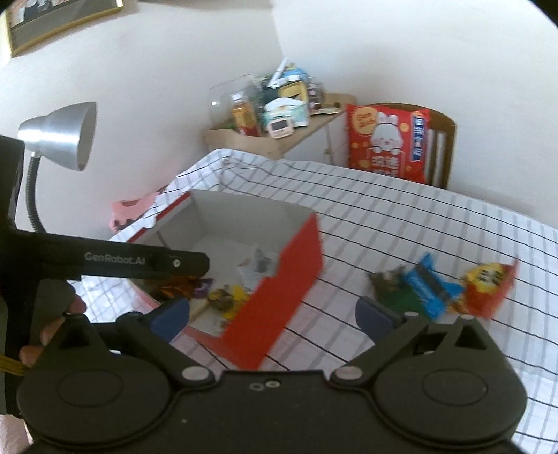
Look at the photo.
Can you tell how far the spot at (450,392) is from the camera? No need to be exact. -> 0.04 meters
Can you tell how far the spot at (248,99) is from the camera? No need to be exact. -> 0.76 meters
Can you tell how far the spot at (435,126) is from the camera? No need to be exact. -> 0.82 meters
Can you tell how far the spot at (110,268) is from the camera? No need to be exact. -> 0.11 meters
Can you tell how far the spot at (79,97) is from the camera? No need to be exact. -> 0.51 meters
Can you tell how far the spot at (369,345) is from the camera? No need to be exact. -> 0.29 meters
